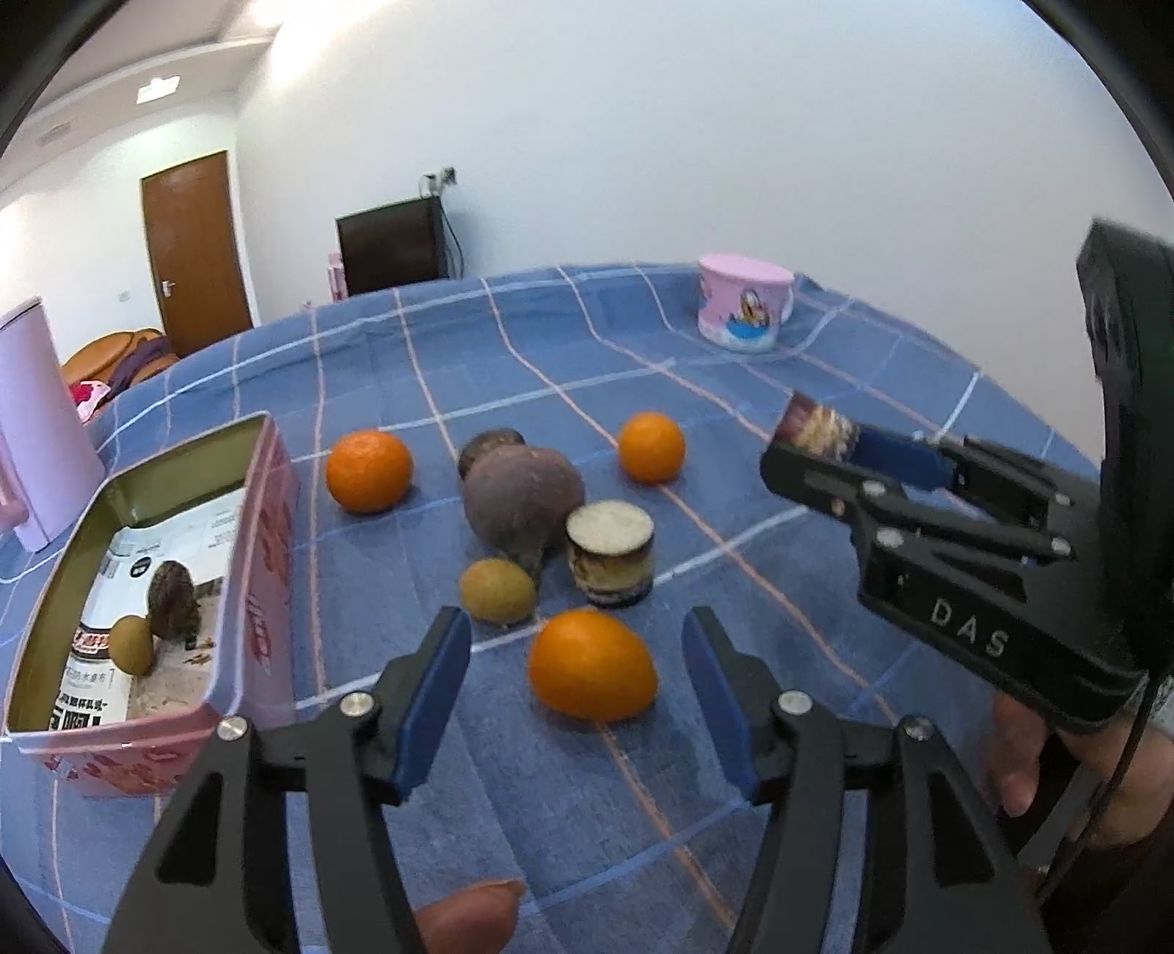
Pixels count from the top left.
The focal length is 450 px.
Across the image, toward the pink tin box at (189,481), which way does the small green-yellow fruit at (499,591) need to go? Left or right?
left
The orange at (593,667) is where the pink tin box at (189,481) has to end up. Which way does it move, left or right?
right
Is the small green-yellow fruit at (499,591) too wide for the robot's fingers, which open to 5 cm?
No
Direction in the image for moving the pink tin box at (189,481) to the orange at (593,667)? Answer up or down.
down
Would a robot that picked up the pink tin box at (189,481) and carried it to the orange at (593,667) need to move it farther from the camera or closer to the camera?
closer
